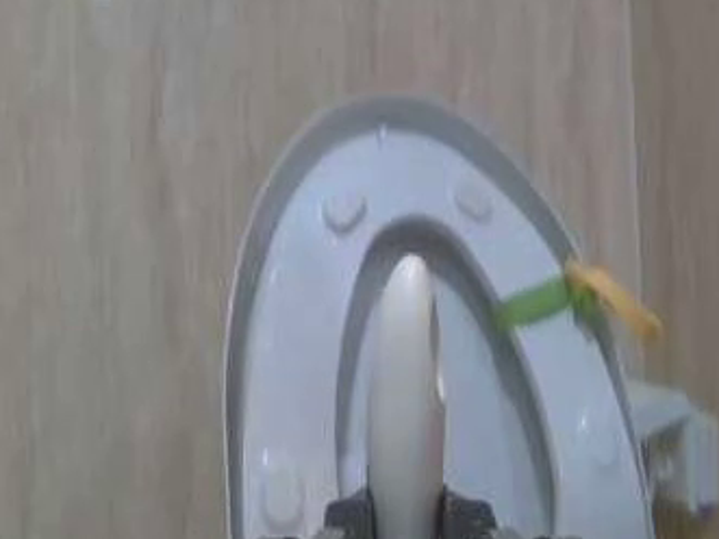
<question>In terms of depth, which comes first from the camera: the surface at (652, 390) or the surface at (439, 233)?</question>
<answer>The surface at (439, 233)</answer>
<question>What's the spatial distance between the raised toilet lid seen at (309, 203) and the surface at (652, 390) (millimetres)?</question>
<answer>546 millimeters</answer>
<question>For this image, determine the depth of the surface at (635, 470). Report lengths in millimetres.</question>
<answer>613 millimeters</answer>
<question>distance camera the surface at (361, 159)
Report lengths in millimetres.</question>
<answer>701 millimeters</answer>
